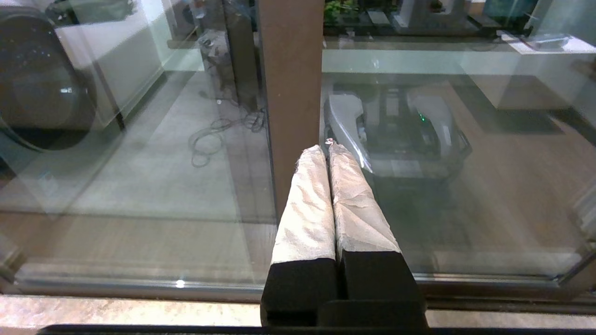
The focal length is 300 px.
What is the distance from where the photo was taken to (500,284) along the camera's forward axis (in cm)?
74.0

